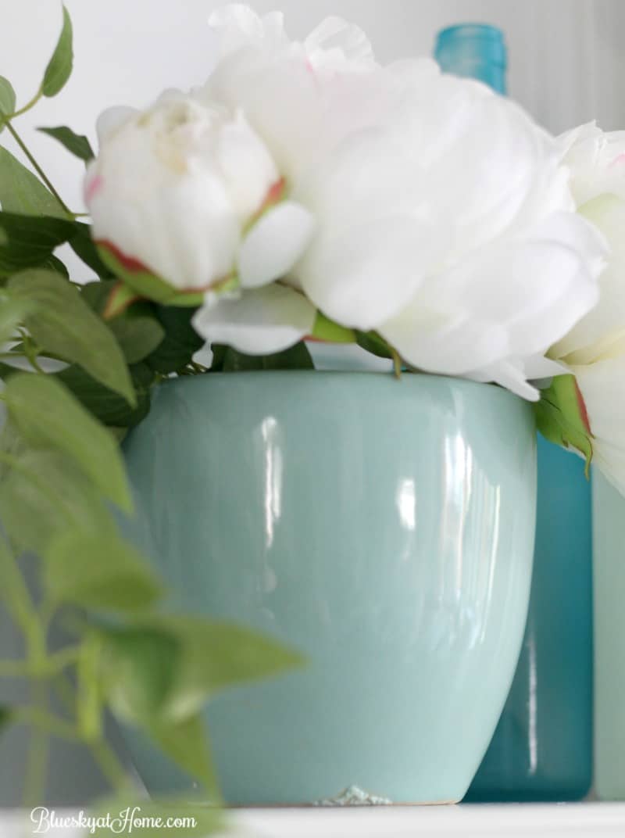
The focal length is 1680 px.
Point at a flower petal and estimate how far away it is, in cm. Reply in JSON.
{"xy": [257, 320], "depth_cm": 51.8}
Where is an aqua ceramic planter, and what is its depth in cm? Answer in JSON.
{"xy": [347, 570], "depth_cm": 55.9}
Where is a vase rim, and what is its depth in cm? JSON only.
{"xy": [349, 374], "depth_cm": 56.7}
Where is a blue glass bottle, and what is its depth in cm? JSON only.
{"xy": [558, 581], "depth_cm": 75.4}
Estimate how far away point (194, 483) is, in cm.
56.6
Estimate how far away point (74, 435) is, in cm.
45.1
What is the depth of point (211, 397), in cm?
56.8
